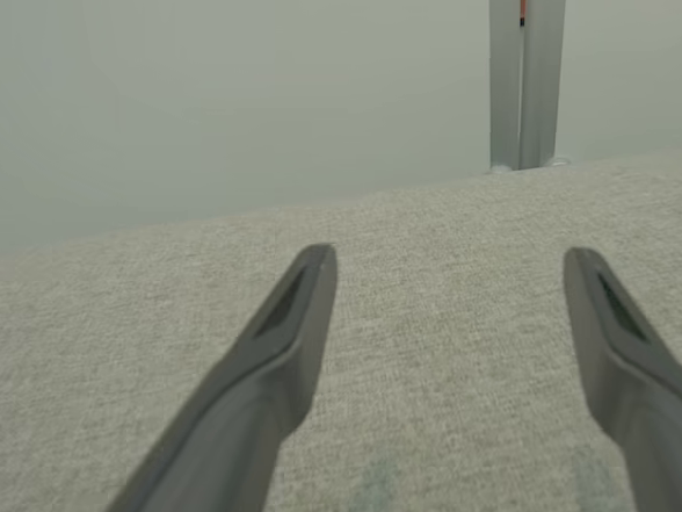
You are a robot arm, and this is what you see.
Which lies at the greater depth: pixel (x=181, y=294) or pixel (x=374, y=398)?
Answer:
pixel (x=181, y=294)
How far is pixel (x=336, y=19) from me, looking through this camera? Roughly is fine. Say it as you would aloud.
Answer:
fifty-two centimetres
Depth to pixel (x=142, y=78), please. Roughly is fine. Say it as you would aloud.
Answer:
fifty-three centimetres
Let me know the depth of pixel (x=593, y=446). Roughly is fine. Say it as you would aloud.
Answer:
thirteen centimetres
